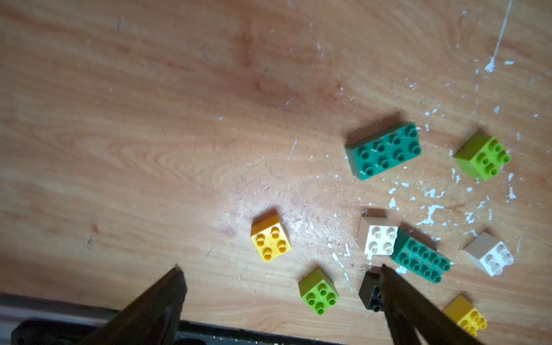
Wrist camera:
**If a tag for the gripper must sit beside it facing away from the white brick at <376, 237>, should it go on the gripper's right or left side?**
left

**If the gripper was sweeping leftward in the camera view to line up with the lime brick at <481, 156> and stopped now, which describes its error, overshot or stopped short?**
overshot

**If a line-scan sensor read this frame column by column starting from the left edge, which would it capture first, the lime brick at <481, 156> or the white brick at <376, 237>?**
the white brick

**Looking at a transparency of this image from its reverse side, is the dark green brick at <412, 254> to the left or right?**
left

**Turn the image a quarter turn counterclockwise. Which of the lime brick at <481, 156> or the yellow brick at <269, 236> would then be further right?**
the yellow brick

